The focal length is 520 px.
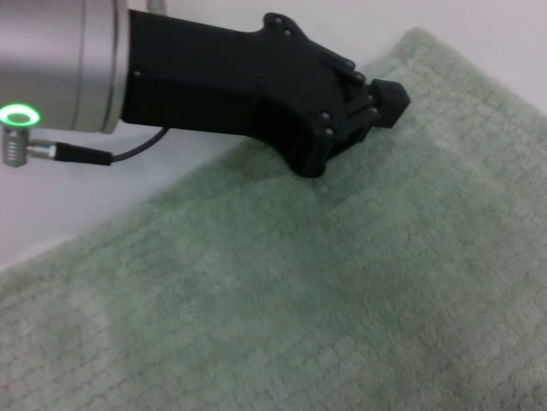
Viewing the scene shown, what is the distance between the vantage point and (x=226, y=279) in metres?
0.247

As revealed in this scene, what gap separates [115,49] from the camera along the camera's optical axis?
0.187 meters

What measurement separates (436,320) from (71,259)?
175 mm

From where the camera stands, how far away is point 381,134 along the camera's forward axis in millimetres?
285

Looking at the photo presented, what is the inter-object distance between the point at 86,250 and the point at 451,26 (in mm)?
254

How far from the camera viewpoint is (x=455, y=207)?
0.260 meters

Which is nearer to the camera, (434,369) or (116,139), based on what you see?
(434,369)

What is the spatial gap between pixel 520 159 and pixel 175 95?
0.181 meters

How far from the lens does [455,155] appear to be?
0.904 feet

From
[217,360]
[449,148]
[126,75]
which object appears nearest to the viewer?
[126,75]

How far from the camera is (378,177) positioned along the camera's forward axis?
271mm

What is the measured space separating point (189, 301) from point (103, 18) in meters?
0.126

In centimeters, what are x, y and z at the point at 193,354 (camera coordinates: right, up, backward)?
(-3.8, -6.5, -22.9)

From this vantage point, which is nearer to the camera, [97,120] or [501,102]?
[97,120]

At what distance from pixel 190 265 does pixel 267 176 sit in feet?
0.204

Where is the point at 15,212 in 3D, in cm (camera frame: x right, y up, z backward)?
(-14.1, -0.3, -28.0)

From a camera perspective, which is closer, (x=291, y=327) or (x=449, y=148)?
(x=291, y=327)

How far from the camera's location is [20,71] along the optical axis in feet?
0.576

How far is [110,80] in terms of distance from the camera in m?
0.188

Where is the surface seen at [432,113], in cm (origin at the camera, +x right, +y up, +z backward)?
(8.6, 5.2, -29.0)

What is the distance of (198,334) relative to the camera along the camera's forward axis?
0.234 m

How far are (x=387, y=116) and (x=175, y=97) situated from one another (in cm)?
11.8

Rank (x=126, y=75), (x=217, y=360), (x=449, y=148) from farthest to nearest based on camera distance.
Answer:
(x=449, y=148) > (x=217, y=360) > (x=126, y=75)
